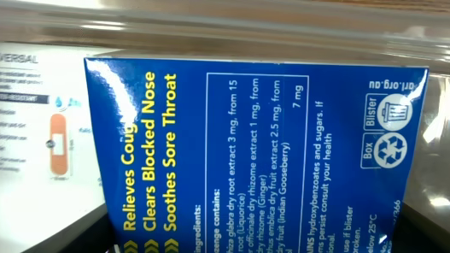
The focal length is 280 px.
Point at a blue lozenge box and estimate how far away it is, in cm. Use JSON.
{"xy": [257, 150], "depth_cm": 6.5}
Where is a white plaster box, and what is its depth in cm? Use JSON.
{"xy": [26, 116], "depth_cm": 9.8}
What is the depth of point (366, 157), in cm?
6.7
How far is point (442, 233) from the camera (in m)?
0.06
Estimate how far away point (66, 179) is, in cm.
10.2
